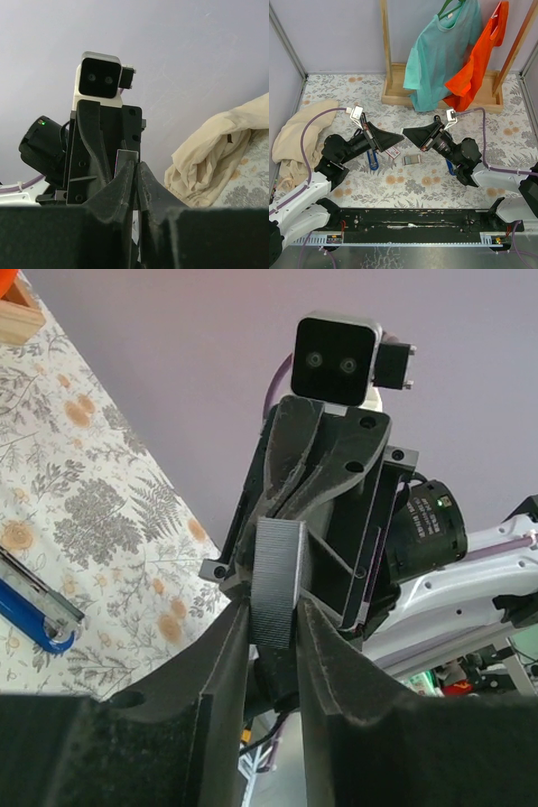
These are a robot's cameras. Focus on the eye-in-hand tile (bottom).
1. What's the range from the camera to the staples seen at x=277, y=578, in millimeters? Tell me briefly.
The camera is separated from the staples seen at x=277, y=578 by 134mm.
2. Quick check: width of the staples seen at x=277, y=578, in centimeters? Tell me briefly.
Edge to edge, the staples seen at x=277, y=578 spans 1.4cm.
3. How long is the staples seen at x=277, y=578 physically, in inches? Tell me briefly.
In the real world, the longest dimension of the staples seen at x=277, y=578 is about 1.4in.
